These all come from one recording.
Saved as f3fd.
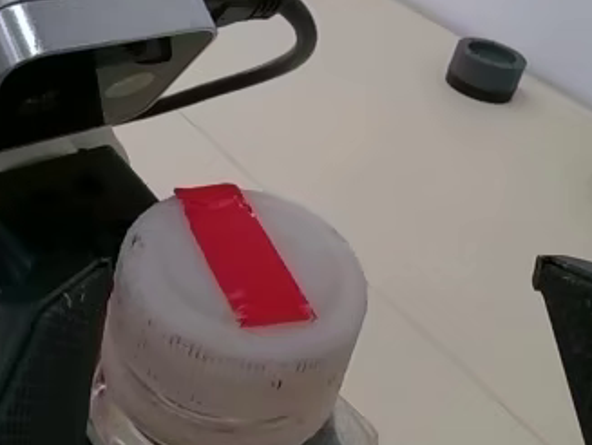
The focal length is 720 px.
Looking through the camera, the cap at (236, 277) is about 11.3 centimetres away.
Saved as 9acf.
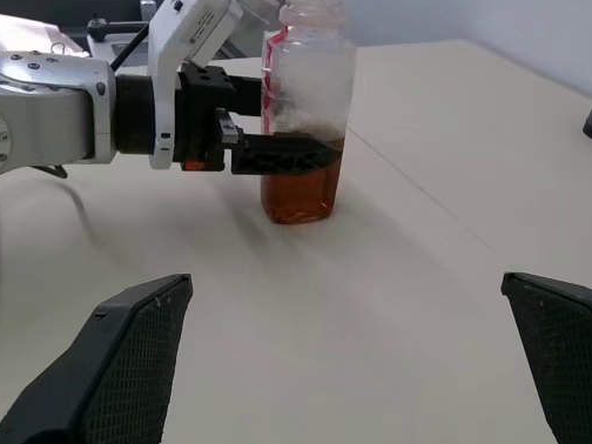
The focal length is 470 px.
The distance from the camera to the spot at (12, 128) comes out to 26.2 centimetres.
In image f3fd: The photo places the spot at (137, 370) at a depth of 11.1 centimetres.
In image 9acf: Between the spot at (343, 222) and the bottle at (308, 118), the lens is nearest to the bottle at (308, 118).
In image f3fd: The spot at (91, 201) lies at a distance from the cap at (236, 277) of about 6.4 centimetres.
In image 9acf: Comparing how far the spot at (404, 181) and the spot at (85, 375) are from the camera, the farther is the spot at (404, 181).
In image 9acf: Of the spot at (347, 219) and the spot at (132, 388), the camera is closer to the spot at (132, 388).
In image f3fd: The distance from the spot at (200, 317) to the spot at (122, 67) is 4.8 centimetres.
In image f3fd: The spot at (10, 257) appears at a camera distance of 14.6 centimetres.
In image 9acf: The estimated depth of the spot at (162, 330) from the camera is 8.4 centimetres.
